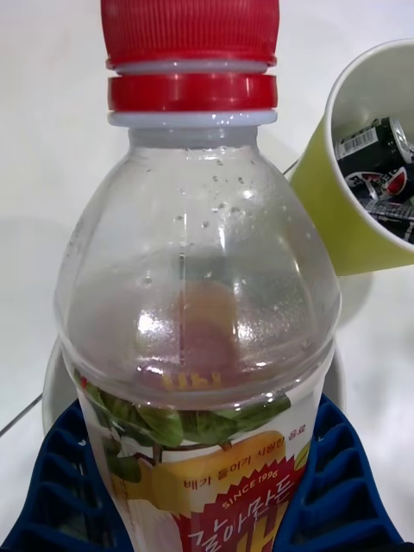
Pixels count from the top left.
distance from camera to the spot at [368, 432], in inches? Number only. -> 18.3
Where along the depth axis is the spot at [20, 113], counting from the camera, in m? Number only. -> 0.482
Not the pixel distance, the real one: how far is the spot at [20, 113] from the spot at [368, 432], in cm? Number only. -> 66.6
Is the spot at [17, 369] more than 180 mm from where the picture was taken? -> yes
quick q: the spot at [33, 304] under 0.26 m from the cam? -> no
